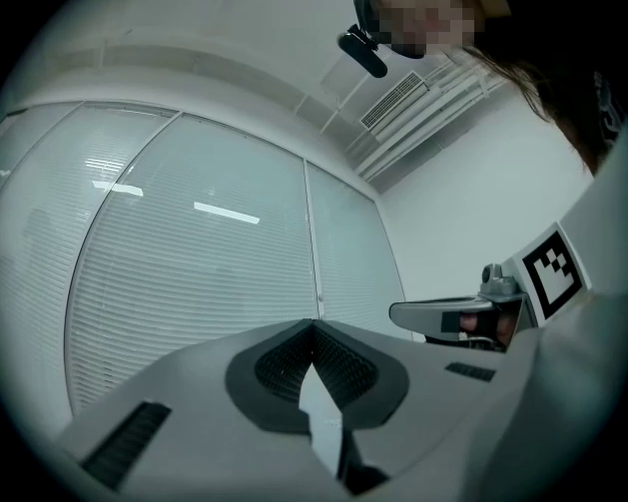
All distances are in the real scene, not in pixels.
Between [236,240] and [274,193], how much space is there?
396mm

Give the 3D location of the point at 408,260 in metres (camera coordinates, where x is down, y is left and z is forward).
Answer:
(0.111, -1.039, 1.499)

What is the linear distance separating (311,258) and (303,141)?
1311 millimetres

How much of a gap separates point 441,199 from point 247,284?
6.826 feet

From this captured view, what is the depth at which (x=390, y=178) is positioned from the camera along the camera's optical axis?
203.6cm

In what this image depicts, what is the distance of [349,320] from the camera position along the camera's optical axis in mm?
798

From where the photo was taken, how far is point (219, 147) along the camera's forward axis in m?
0.730

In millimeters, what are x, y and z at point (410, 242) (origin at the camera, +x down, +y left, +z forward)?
(-100, -1103, 1551)

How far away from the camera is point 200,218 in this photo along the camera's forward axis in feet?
1.788

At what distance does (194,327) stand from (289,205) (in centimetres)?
77.2

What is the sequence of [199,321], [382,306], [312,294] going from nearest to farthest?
[199,321] → [312,294] → [382,306]

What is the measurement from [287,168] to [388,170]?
6.144 feet

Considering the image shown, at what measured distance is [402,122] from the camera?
4.421 ft

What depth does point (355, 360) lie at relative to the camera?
2.42 inches

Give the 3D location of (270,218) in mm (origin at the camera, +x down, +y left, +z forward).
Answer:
(-174, 232, 767)

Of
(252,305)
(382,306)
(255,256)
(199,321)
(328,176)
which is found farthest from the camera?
(328,176)

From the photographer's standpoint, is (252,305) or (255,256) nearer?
(252,305)

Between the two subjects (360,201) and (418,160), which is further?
(418,160)

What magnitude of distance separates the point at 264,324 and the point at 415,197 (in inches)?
83.03

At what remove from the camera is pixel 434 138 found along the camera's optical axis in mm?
1565

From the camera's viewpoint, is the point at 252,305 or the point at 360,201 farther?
the point at 360,201

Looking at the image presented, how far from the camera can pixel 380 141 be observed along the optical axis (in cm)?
161.5

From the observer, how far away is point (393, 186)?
195.5 cm
